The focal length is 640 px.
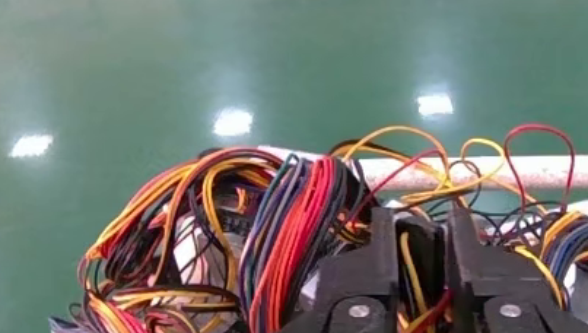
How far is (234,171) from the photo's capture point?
350 mm

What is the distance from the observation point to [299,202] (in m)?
0.237

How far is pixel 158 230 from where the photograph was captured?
0.355 metres

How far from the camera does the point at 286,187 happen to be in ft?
0.791

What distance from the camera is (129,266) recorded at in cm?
35.5

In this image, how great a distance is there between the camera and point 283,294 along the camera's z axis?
22.5cm

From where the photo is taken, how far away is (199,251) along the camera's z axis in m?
0.351
